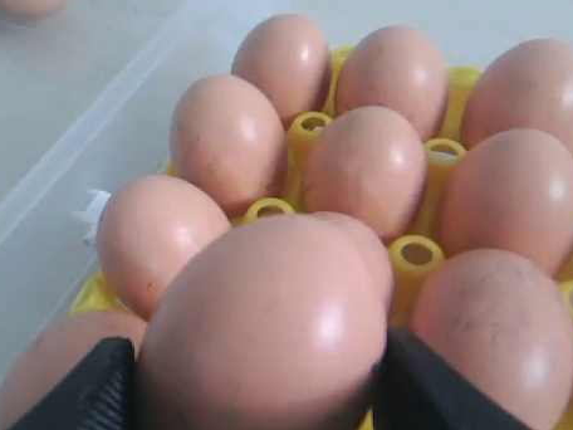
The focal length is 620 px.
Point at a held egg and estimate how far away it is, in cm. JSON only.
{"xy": [260, 350], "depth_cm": 9.6}
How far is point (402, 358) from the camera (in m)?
0.103
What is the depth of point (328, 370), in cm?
9.8
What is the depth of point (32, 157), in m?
0.295
